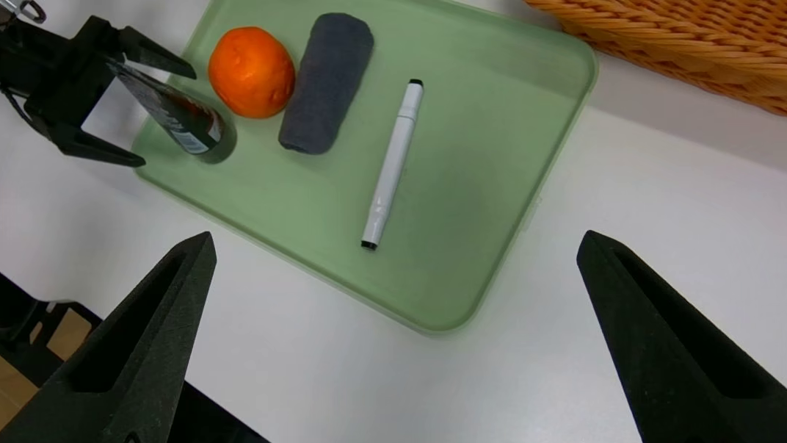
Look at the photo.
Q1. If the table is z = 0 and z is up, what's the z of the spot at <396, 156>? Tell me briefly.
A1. It's 1.7 centimetres up.

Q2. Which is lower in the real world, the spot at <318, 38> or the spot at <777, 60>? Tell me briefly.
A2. It's the spot at <318, 38>.

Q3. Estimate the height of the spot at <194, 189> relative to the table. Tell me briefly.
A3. Its height is 0.0 centimetres.

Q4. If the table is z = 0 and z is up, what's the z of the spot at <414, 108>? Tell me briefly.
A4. It's 1.6 centimetres up.

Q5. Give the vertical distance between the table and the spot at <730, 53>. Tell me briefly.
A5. It's 8.8 centimetres up.

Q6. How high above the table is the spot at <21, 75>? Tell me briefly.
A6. It's 12.6 centimetres up.

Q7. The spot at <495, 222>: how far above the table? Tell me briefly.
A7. Its height is 0.0 centimetres.

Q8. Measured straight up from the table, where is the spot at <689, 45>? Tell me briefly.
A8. Its height is 8.7 centimetres.

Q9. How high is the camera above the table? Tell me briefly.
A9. The camera is at 38.7 centimetres.

